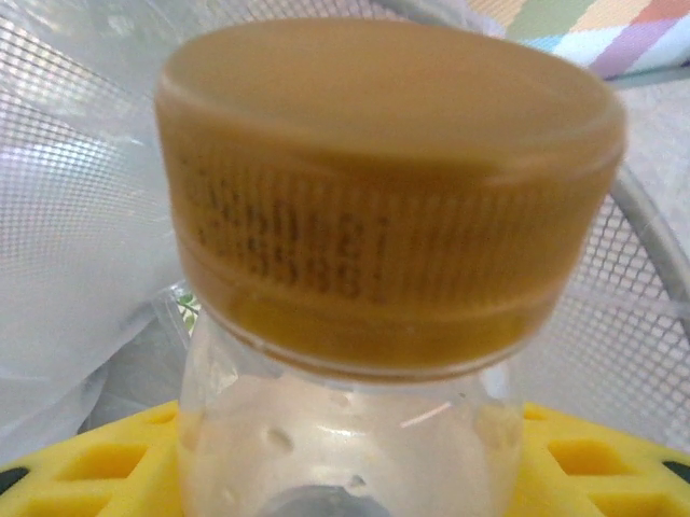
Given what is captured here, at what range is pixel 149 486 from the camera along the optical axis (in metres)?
0.06

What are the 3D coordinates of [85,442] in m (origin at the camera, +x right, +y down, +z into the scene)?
(-0.042, 0.031, 0.070)

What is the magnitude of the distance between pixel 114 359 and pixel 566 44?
0.54 meters

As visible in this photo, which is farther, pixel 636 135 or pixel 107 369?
pixel 636 135

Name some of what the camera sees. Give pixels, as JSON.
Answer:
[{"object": "tan cap", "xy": [377, 205]}]

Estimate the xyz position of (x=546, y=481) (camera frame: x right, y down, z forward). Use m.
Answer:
(0.030, 0.032, 0.061)

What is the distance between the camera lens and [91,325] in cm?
25.3

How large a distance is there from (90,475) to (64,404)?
0.764ft

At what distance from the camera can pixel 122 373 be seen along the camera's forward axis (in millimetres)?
316

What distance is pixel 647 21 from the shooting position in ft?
1.53

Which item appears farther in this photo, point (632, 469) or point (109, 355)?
point (109, 355)

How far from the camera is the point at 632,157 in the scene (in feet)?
1.66

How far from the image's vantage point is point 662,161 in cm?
51.6

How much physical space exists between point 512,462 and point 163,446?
0.189 ft

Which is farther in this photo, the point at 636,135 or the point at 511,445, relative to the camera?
the point at 636,135

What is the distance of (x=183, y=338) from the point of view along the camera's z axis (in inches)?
12.23

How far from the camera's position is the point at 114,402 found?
0.31 metres
